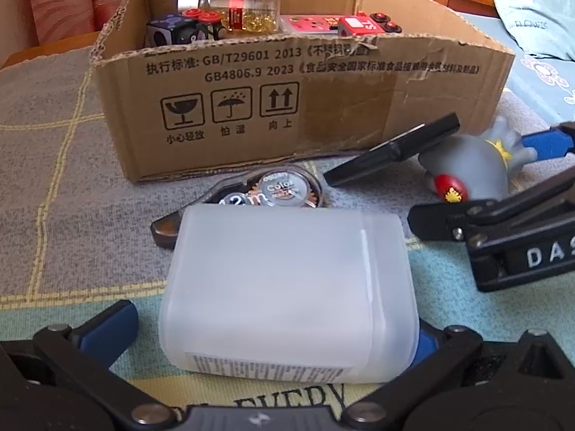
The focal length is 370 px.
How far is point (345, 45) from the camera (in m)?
0.16
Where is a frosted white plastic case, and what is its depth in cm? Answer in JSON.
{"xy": [288, 296], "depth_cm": 11.6}
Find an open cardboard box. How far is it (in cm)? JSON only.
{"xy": [312, 103], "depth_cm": 18.4}
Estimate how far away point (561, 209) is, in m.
0.10
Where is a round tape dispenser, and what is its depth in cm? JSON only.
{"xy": [263, 193], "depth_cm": 18.2}
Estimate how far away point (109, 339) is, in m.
0.11
